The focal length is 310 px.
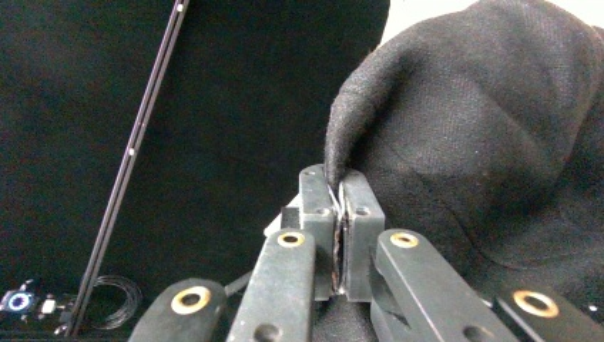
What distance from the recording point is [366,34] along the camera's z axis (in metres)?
1.31

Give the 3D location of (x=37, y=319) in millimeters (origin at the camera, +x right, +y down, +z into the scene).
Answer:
(-942, 534, 1101)

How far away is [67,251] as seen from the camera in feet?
3.67

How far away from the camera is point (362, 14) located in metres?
1.28

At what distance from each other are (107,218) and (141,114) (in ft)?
1.28

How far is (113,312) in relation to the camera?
1.27 meters

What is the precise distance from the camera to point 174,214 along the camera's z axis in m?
1.23

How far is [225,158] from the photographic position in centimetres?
124.4

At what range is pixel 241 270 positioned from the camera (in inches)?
56.24

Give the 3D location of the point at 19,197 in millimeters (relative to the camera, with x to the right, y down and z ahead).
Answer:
(-926, 88, 1009)

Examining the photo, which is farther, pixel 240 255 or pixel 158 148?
pixel 240 255

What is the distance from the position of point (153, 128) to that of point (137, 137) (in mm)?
65

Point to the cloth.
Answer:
[483,143]

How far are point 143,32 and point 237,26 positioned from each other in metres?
0.31

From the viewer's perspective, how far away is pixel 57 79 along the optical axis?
37.53 inches

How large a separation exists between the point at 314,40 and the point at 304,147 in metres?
0.44

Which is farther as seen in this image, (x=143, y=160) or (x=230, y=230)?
(x=230, y=230)

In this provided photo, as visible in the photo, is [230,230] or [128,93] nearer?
[128,93]
